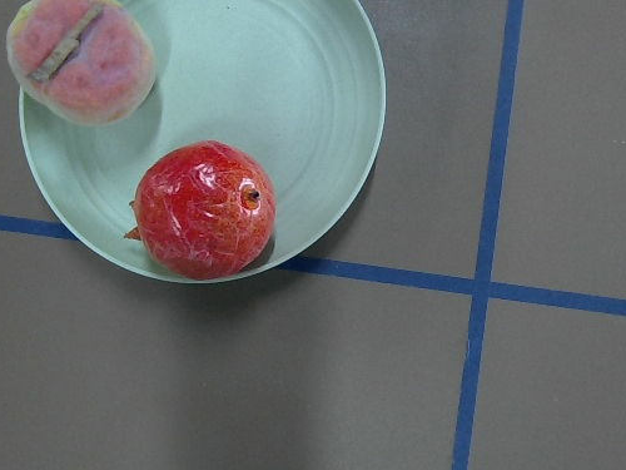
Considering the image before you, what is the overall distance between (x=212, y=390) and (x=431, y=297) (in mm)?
155

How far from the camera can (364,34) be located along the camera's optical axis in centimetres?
36.0

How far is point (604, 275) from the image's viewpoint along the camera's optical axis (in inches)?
14.71

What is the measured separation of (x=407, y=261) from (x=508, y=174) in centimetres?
8.8

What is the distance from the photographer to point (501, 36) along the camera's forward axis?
385 mm

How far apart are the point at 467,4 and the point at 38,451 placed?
0.412 meters

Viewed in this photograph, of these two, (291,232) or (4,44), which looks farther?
(4,44)

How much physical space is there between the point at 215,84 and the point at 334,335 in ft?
0.605

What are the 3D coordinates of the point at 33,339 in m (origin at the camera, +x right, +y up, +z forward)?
(-0.187, -0.069, 0.384)

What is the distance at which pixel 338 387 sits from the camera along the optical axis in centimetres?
37.6

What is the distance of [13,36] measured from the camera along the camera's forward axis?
1.048ft

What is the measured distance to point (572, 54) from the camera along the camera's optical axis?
1.256ft

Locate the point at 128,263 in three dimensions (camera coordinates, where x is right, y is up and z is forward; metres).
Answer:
(-0.113, -0.018, 0.353)

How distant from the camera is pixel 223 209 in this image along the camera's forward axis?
309mm

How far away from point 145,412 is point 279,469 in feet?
0.311

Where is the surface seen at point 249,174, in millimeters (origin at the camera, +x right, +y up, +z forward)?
(-35, 34, 321)

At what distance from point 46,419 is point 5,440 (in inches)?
1.22

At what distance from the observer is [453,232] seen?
379 mm

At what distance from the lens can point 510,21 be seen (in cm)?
38.6
